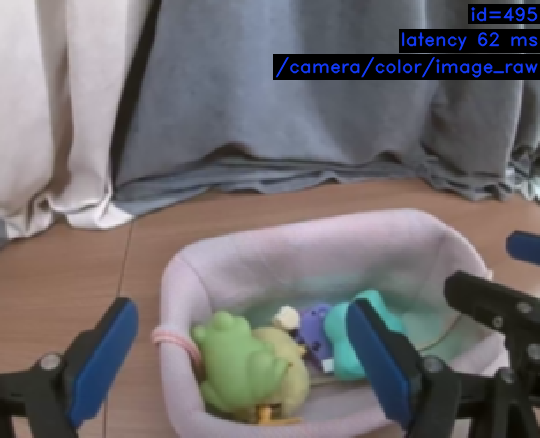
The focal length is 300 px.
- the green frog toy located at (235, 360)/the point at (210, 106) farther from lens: The point at (210, 106)
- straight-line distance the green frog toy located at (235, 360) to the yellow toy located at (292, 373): 42 millimeters
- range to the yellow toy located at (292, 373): 170 millimeters
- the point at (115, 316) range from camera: 90 millimeters
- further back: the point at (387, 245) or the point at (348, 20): The point at (348, 20)
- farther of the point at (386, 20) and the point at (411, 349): The point at (386, 20)
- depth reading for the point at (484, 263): 343 millimeters
